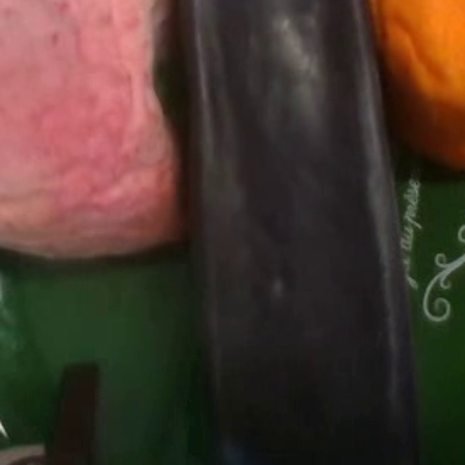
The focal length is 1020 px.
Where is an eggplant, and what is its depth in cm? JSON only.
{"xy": [295, 218], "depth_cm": 18.3}
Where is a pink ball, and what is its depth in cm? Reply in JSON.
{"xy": [21, 125], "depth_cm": 18.9}
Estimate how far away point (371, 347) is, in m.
0.18
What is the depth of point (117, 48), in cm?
18.5
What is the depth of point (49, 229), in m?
0.20
